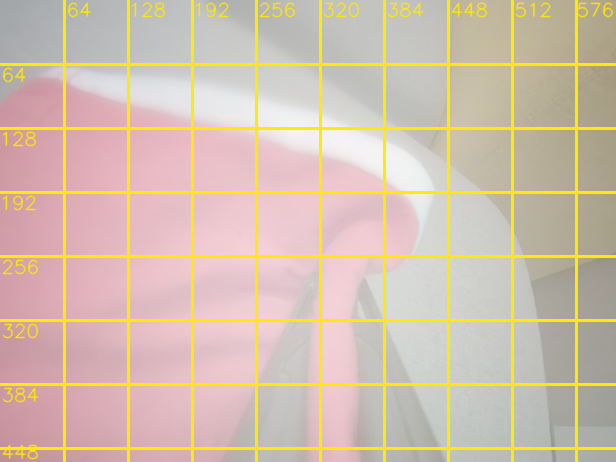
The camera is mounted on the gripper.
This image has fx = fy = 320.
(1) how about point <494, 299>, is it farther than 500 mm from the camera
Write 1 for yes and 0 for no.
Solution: 0
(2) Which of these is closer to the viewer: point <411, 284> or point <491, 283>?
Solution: point <411, 284>
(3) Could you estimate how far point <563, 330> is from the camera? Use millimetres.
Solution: 471 mm
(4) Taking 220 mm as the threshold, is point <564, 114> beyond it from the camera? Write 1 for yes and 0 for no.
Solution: 1
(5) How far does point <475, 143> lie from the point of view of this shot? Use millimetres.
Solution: 413 mm
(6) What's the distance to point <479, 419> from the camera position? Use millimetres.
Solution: 181 mm
